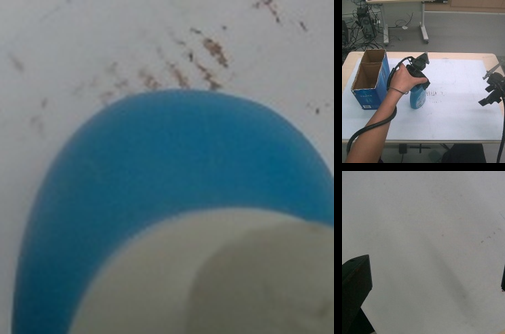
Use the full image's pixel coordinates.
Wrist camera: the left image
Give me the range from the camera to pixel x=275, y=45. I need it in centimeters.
24.4 cm
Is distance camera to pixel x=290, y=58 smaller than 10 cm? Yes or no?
No
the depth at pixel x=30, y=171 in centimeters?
22.3 cm
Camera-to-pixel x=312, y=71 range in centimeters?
24.5 cm
